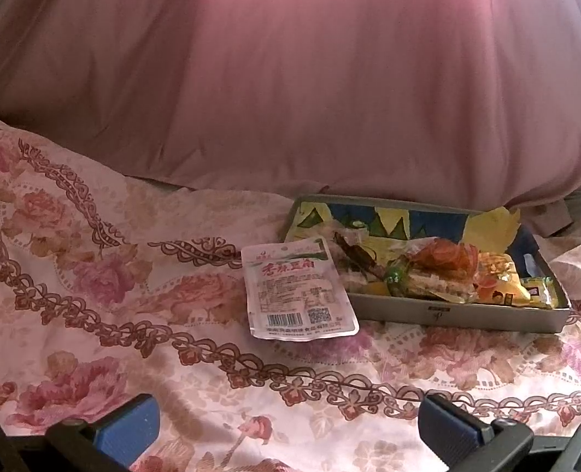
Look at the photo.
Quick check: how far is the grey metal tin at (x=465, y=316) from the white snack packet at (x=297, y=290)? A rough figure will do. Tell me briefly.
Around 7 in, point to point.
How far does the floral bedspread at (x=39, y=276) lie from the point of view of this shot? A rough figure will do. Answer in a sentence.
It's about 17 in away.
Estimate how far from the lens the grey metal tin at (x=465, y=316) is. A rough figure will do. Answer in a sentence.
I'd estimate 16 in.
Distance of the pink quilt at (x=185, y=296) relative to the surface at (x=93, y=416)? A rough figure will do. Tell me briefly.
Close to 8 in.
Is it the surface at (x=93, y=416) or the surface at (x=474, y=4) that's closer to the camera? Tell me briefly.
Looks like the surface at (x=93, y=416).
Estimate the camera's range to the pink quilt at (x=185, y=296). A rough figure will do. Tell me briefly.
Maybe 18 in.
